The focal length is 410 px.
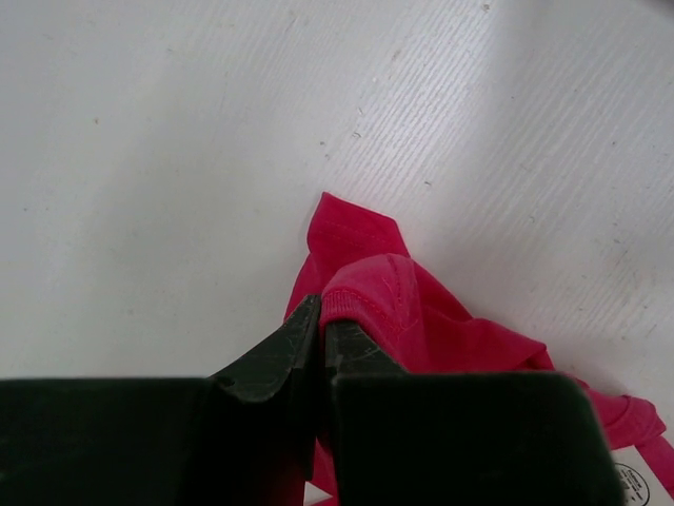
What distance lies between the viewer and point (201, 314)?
0.246m

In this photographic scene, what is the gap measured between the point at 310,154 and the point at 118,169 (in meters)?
0.120

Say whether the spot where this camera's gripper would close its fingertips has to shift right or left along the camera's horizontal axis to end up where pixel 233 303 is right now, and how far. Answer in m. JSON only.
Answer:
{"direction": "left", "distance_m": 0.057}

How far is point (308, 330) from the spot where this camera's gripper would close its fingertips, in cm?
4.5

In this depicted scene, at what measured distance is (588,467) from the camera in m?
0.029

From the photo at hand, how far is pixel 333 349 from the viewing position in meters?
0.092

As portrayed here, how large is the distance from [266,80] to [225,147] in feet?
0.140

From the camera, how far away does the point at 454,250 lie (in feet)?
0.696

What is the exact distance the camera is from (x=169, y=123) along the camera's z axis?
237 mm

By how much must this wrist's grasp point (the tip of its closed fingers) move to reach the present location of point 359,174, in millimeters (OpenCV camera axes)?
(16, -61, 69)

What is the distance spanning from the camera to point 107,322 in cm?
26.0

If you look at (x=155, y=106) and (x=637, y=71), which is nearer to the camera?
(x=637, y=71)

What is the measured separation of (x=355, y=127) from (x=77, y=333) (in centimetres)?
22.0

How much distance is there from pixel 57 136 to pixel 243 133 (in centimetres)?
12.5

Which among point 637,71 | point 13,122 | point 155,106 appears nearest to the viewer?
point 637,71

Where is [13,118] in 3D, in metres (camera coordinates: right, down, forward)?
(-0.208, -0.089, 0.259)

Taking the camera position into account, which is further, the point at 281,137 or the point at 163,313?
the point at 163,313

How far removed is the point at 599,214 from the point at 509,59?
0.284 ft

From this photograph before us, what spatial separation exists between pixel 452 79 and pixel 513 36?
0.034m

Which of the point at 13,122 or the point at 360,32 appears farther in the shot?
the point at 13,122

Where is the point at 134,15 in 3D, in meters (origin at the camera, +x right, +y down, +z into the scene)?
(-0.119, -0.140, 0.235)

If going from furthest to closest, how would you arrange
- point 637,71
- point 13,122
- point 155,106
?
1. point 13,122
2. point 155,106
3. point 637,71

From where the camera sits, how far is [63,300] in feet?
0.872

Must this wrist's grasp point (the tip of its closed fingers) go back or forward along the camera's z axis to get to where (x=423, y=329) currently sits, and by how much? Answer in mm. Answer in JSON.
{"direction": "forward", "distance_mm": 59}

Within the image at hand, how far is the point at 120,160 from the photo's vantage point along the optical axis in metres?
0.246

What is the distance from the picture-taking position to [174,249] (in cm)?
24.5

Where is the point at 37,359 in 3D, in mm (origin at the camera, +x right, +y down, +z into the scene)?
(-205, 68, 276)
